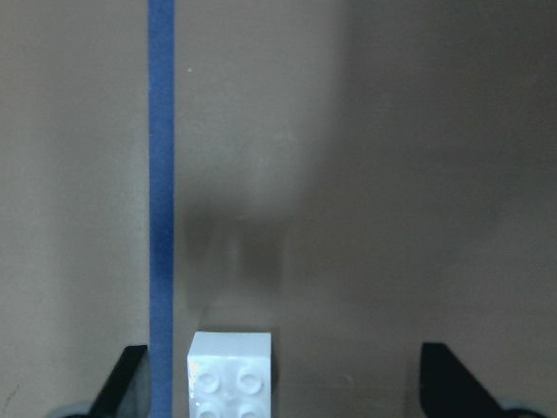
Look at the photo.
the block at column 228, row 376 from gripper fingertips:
3 cm.
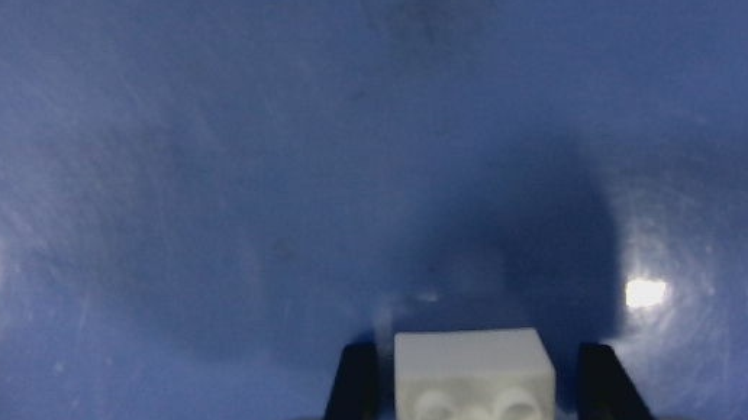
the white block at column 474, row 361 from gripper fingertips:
2 cm.
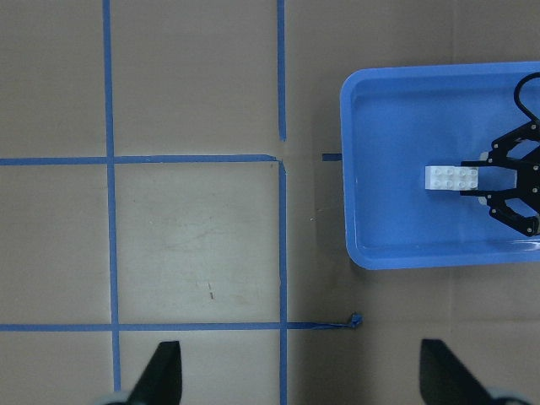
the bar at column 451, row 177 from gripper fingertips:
44 cm.
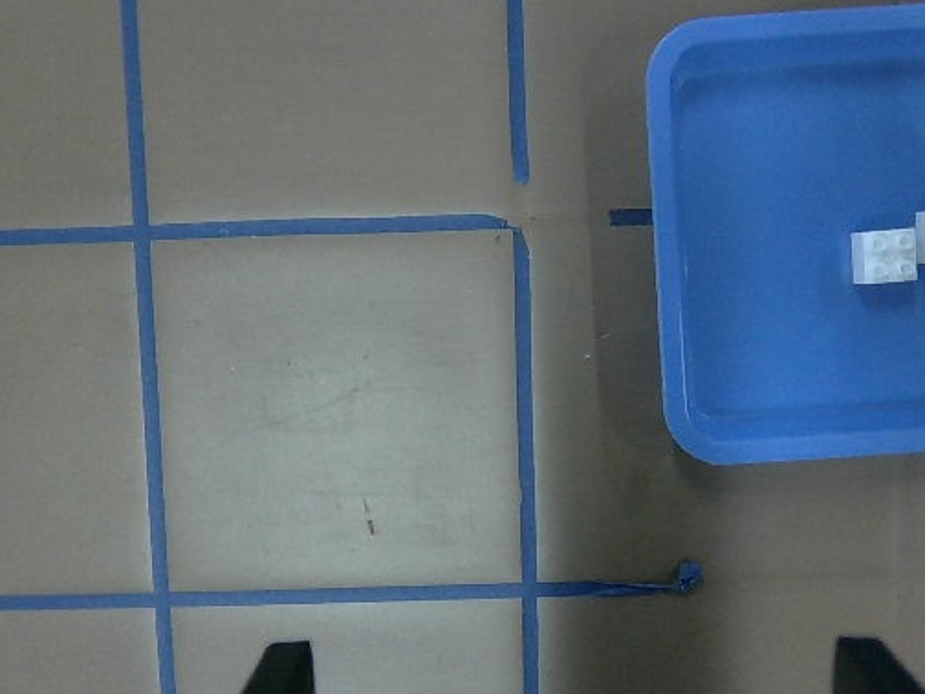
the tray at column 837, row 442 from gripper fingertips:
40 cm.
